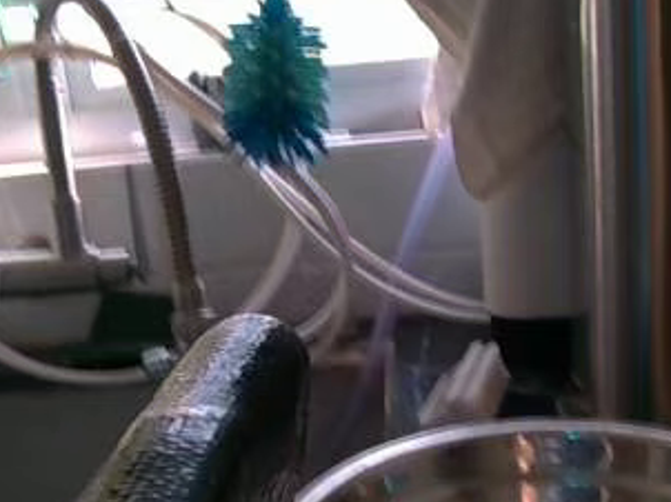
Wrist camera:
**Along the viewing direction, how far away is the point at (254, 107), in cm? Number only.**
47.5

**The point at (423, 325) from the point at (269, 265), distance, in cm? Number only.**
11.7

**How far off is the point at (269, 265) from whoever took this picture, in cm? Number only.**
62.8

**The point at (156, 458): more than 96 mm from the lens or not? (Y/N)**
N.

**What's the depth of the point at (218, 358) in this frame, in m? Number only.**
0.083

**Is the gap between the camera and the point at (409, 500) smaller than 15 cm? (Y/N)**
N.

